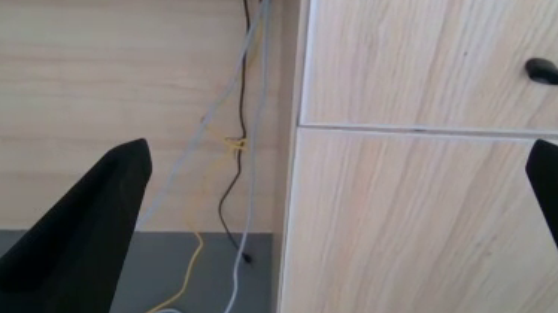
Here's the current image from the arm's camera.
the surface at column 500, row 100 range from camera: 0.374 metres
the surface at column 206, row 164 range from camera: 1.120 metres
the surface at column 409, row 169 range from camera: 0.427 metres
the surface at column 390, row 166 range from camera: 0.424 metres
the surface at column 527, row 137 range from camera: 0.402 metres
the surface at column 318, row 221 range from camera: 0.480 metres
